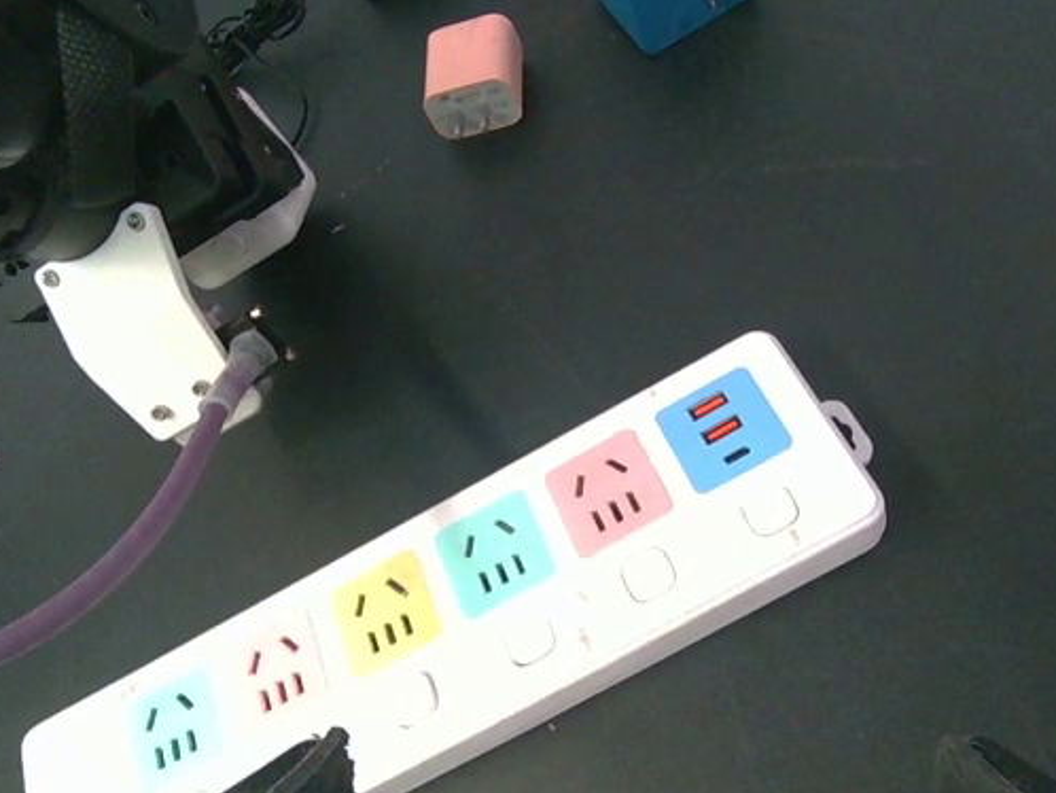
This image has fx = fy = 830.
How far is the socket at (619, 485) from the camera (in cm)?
26.9
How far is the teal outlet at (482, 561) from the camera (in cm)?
27.4
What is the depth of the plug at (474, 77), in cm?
37.5
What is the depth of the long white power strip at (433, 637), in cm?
28.0
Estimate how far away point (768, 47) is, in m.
0.36
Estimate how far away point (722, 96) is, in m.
0.36
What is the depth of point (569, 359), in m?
0.33
